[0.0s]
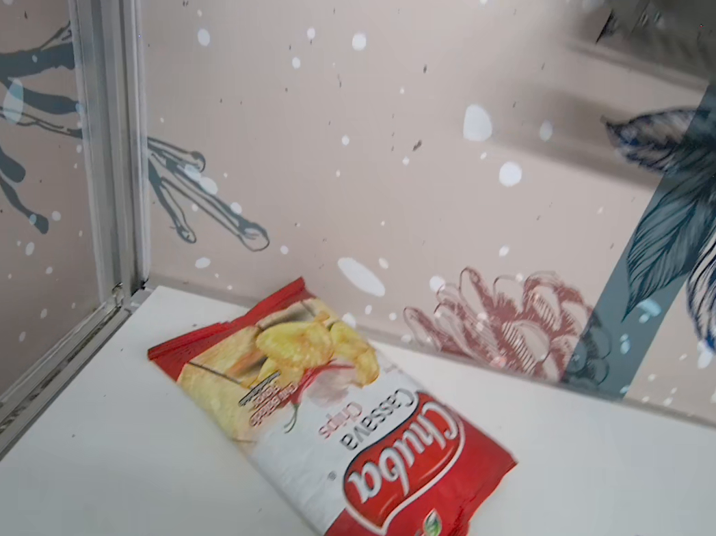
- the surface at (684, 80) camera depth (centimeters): 42
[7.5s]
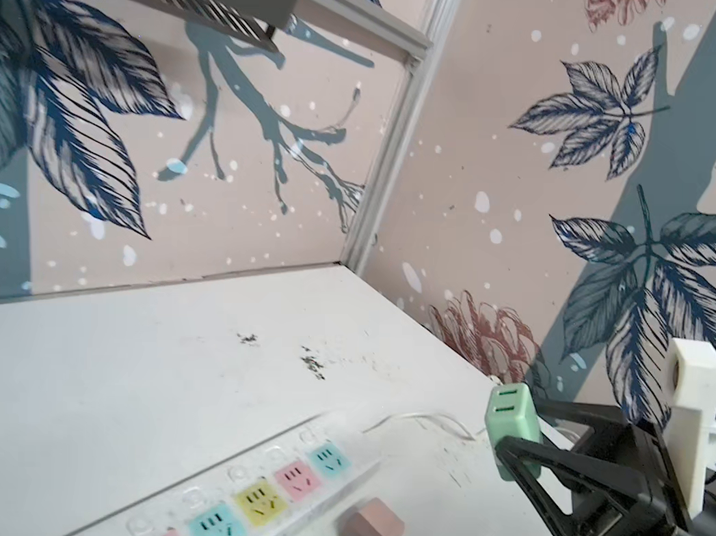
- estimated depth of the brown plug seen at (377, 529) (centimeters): 40
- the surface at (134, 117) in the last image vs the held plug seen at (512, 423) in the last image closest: held plug seen at (512, 423) in the last image
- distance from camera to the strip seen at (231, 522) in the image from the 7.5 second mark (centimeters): 36
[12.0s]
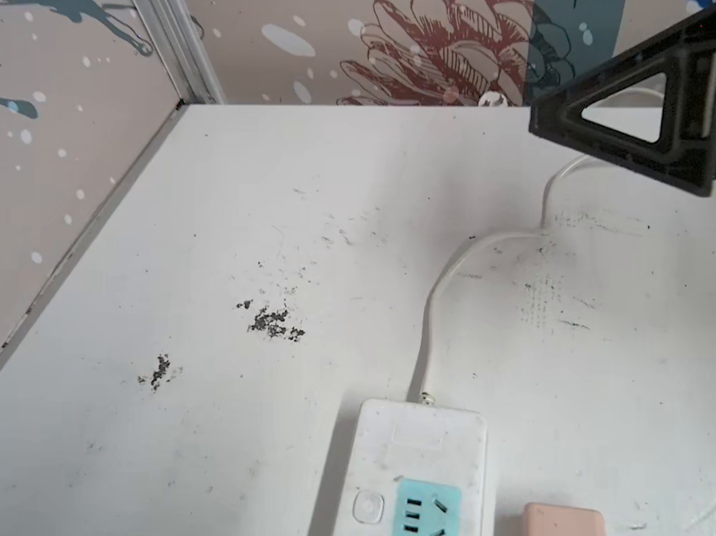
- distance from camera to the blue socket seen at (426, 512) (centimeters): 24
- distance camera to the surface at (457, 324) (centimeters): 34
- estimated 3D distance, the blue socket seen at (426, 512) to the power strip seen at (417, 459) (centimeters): 3
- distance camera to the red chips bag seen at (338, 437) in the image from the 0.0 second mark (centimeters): 35
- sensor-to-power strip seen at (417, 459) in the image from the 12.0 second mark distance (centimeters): 26
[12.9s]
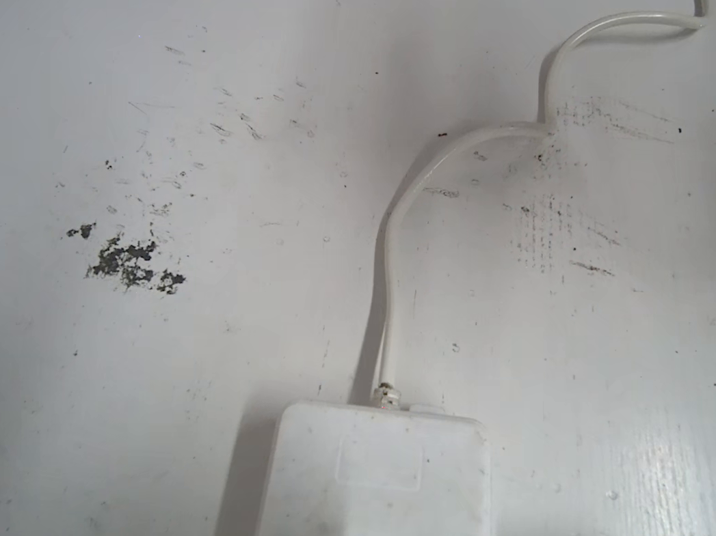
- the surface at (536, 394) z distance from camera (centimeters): 20
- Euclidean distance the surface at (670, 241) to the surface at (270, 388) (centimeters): 21
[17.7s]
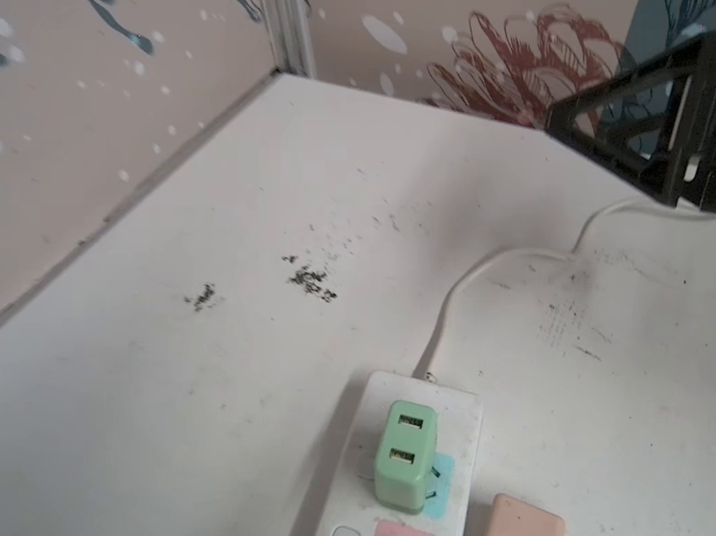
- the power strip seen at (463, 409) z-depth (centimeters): 28
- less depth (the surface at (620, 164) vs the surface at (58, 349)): surface at (620, 164)
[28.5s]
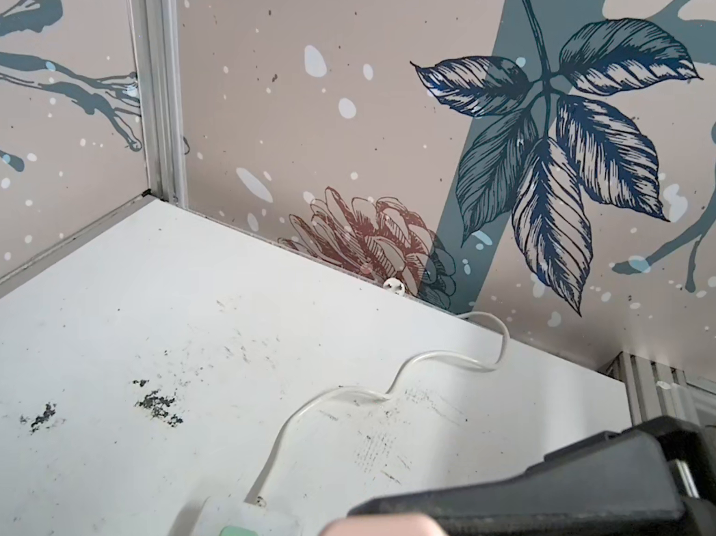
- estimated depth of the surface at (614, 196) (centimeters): 52
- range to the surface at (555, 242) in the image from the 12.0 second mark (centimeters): 37
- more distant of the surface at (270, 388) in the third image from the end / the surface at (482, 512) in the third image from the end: surface at (270, 388) in the third image from the end
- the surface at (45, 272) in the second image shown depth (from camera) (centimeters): 60
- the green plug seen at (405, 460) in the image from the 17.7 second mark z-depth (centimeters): 22
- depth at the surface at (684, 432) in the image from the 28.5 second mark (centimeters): 13
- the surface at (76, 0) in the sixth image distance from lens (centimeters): 55
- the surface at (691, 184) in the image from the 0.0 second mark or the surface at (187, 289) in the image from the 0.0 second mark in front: surface at (691, 184) in the image from the 0.0 second mark
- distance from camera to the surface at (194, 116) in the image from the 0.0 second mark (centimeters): 50
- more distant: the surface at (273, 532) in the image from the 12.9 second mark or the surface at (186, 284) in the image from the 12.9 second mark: surface at (186, 284) in the image from the 12.9 second mark
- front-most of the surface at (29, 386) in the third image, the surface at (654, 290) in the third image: surface at (654, 290) in the third image
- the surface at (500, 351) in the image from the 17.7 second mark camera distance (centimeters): 34
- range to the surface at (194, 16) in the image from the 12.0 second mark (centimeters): 59
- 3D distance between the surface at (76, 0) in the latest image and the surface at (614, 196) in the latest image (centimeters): 64
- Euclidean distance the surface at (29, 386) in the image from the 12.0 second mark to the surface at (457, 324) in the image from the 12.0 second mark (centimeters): 34
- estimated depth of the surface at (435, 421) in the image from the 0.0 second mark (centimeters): 39
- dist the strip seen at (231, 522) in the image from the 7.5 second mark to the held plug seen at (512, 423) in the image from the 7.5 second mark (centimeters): 23
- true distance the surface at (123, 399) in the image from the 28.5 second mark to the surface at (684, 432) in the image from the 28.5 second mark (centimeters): 45
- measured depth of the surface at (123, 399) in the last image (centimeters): 44
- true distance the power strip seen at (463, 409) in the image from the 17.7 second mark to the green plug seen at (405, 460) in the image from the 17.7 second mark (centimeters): 7
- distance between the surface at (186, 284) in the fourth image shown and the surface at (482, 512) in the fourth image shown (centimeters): 16
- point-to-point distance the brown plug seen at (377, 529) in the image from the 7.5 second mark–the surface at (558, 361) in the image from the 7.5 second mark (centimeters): 47
